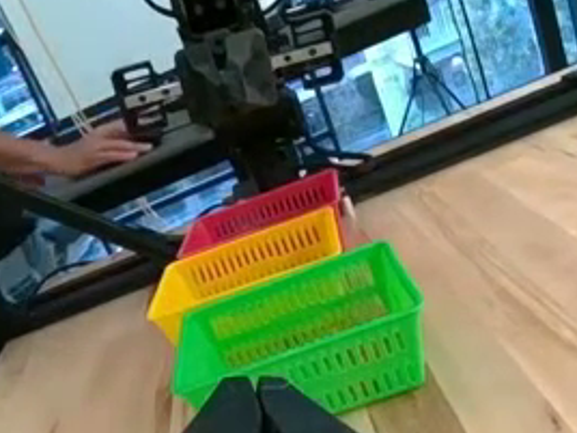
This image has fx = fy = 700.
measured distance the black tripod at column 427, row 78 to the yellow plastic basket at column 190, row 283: 3330 millimetres
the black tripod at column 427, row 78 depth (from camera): 3536 millimetres
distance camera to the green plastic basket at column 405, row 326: 384 millimetres
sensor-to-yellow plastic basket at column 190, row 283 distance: 604 millimetres
